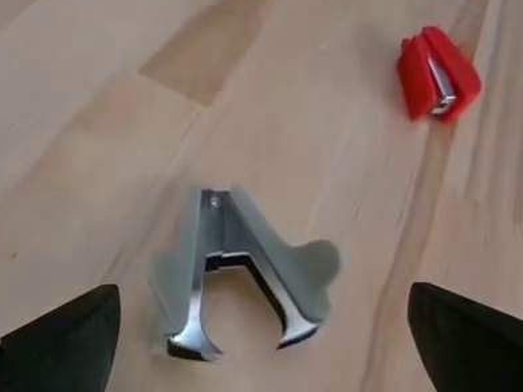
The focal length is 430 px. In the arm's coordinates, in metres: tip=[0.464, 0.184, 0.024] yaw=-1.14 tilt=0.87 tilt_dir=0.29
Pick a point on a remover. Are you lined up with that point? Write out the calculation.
Remover: at (221, 232)
Going straight down, the gripper lands at: (251, 327)
Offset right in the image ≈ -0.011 m
Offset up in the image ≈ 0.025 m
Image right, in the arm's axes = (cos(yaw), sin(yaw)) = (cos(-1.14), sin(-1.14)) = (0.418, -0.909)
Image up, in the arm's axes = (-sin(yaw), cos(yaw)) = (0.909, 0.418)
Move = offset right · image right + offset up · image up = -0.011 · (0.418, -0.909) + 0.025 · (0.909, 0.418) = (0.018, 0.020) m
Goal = tip + move = (0.464, 0.184) + (0.018, 0.020) = (0.482, 0.204) m
Length of the move = √(0.018² + 0.020²) = 0.027 m
Lined up (within 0.02 m)? 0.027 ≥ 0.02, so no
